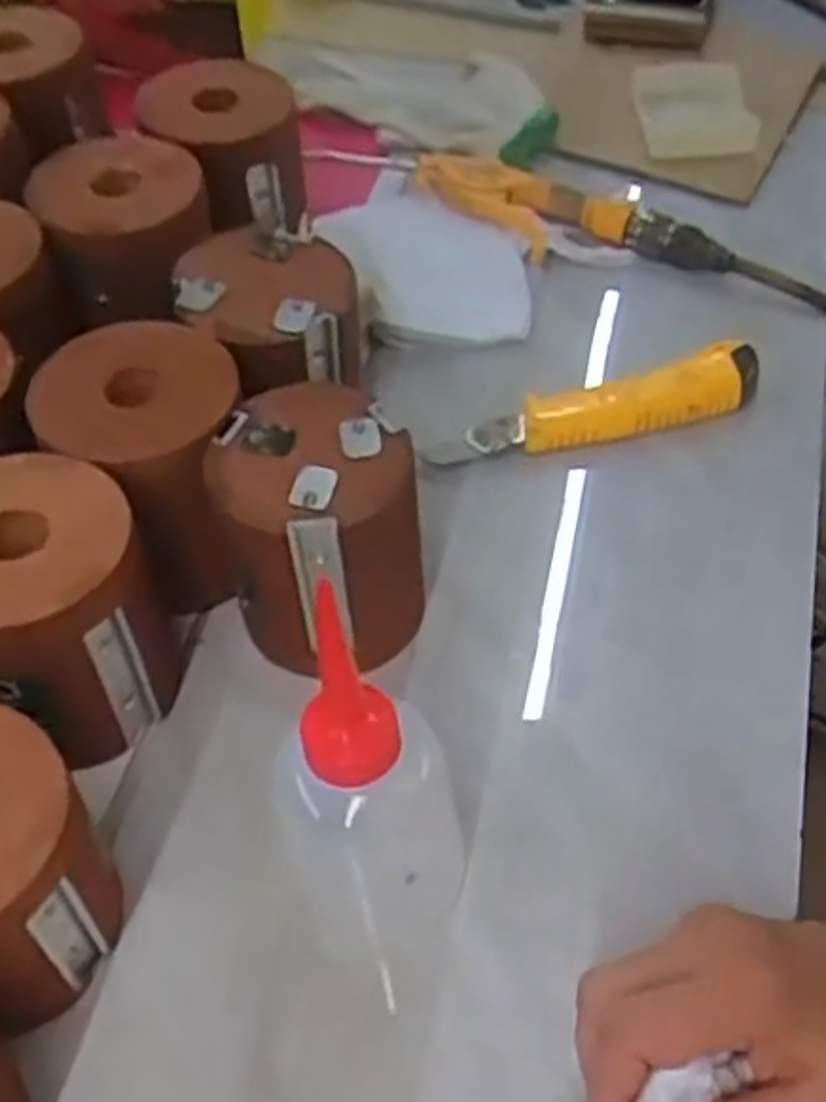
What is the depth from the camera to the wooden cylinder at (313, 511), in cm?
46.5
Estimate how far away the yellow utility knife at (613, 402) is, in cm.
57.4
